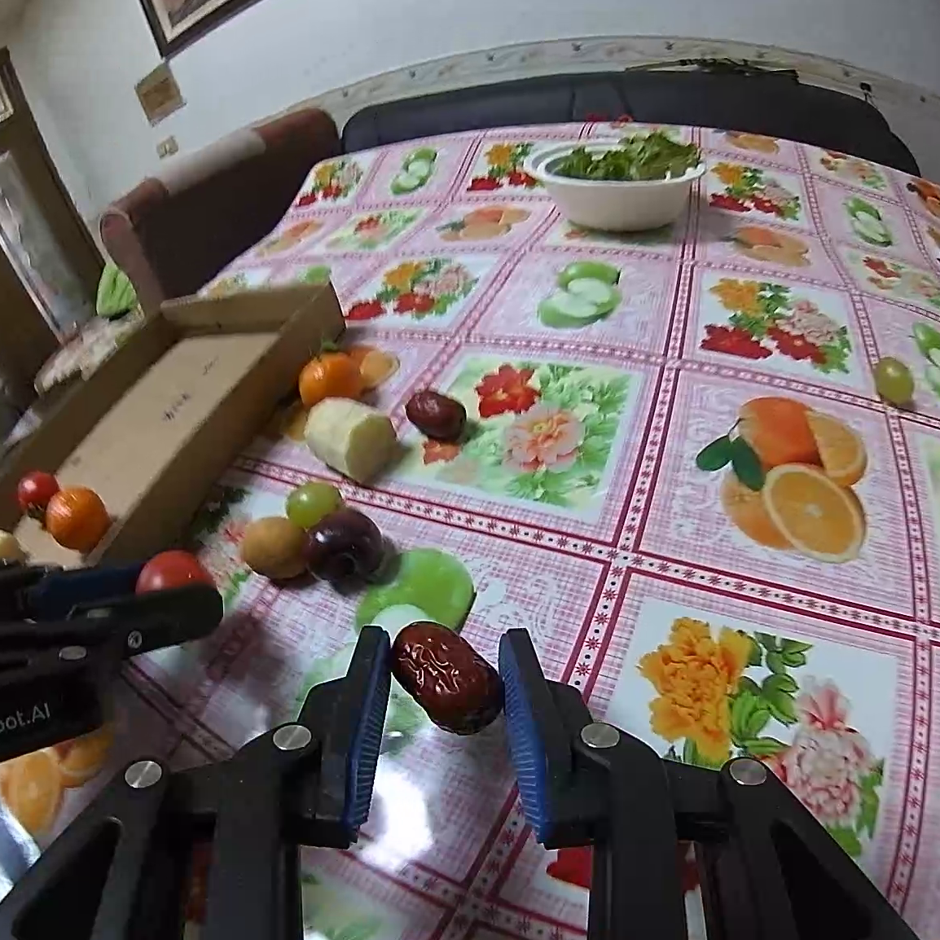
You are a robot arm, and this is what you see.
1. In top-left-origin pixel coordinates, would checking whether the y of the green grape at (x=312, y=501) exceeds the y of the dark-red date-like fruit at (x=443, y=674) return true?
No.
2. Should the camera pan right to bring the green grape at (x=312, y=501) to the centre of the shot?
No.
